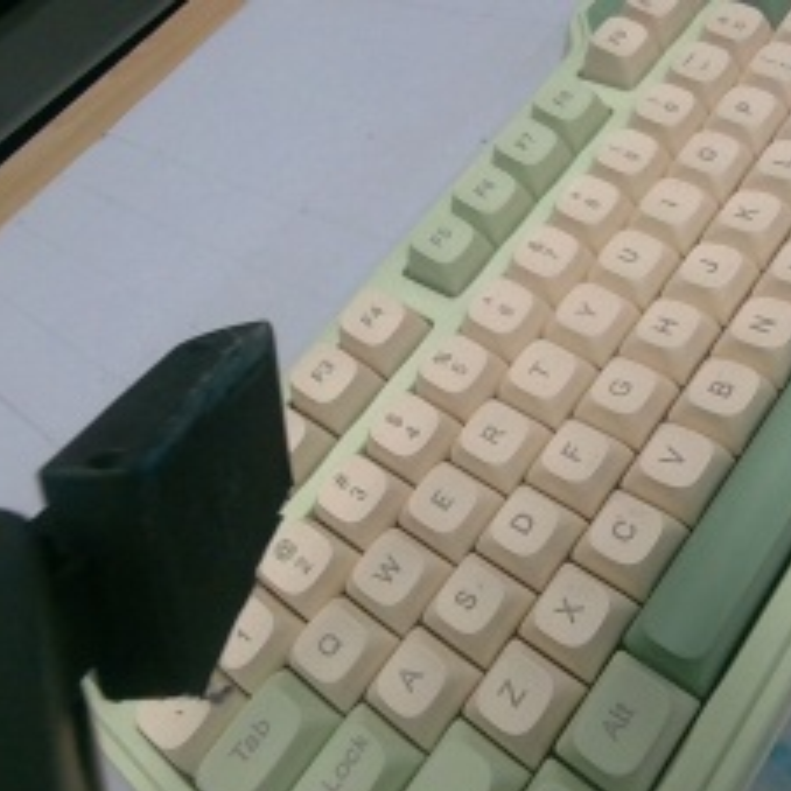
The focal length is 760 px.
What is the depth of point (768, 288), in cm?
17.6
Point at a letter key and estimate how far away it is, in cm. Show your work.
Position in the image: (589, 460)
Edge pixels: (546, 445), (612, 485)
Span in pixels = √((612 - 546)² + (485 - 445)²) = 77 px
Physical span ≈ 1.7 cm
Distance = focal length · physical span / span in pixels = 760 · 1.7 / 77 = 16.8 cm
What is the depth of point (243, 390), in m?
0.10
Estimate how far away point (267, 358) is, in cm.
10.2
